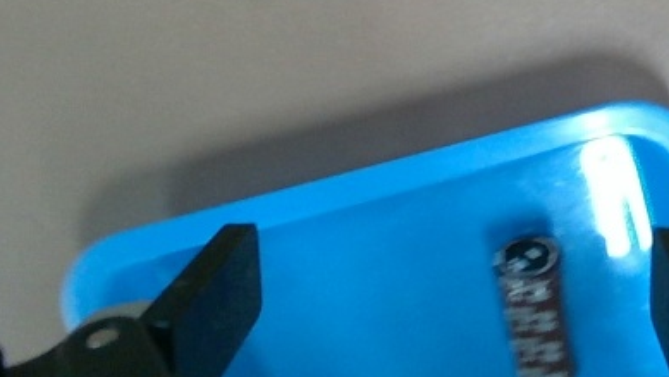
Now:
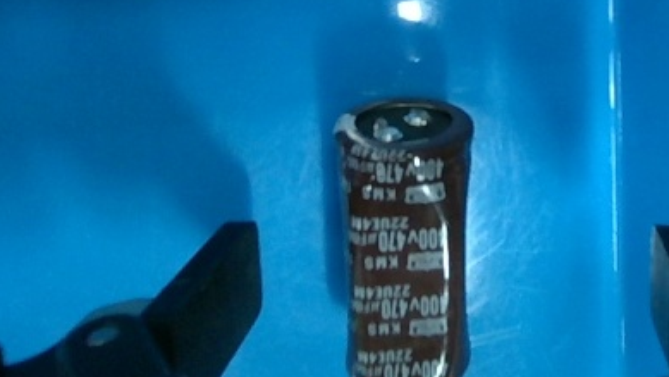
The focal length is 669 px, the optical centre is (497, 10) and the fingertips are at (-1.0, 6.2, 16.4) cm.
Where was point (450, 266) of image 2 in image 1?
[560, 326]
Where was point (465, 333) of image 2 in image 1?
[573, 358]
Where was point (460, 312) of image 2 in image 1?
[568, 348]
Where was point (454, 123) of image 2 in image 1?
[550, 257]
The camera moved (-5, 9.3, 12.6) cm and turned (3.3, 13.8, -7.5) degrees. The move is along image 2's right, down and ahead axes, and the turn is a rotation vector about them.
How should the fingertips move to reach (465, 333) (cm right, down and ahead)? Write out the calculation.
Same point in image 1: (573, 358)
Lens distortion: small
Without the rotation = (573, 358) rotated by (-3.3, -13.8, 7.5) degrees = (360, 409)
Parallax in x = 360 - 465 = -105 px
Pixels from centre = 360 - 497 = -137 px
Depth = (focal length * move right - pixels from centre * move ahead) / parallax = (669 * (-5) - (-137) * 12.6) / (-105) = (-3345 - (-1726.2)) / (-105) = -1618.8 / (-105) = 15.4 cm
Right of the camera = (x - centre x) * depth / focal length = (465 - 497) * 15.4 / 669 = -0.7 cm
Down from the camera = (y - centre y) * depth / focal length = (333 - 10) * 15.4 / 669 = 7.4 cm
Offset = (right, down, depth) - fingertips = (-0.7, 7.4, 15.4) - (-1.0, 6.2, 16.4) = (0.3, 1.2, -1.0) cm
Between the fingers? maybe
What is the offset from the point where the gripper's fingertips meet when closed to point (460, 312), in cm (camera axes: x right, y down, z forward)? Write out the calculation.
Same point in image 1: (568, 348)
Lens distortion: small
Without the rotation = (568, 348) rotated by (-3.3, -13.8, 7.5) degrees = (357, 398)
Parallax in x = 357 - 460 = -103 px
Pixels from centre = 357 - 497 = -140 px
Depth = (focal length * move right - pixels from centre * move ahead) / parallax = (669 * (-5) - (-140) * 12.6) / (-103) = (-3345 - (-1764)) / (-103) = -1581 / (-103) = 15.3 cm
Right of the camera = (x - centre x) * depth / focal length = (460 - 497) * 15.3 / 669 = -0.8 cm
Down from the camera = (y - centre y) * depth / focal length = (312 - 10) * 15.3 / 669 = 6.9 cm
Offset = (right, down, depth) - fingertips = (-0.8, 6.9, 15.3) - (-1.0, 6.2, 16.4) = (0.2, 0.7, -1.1) cm
Between the fingers? yes
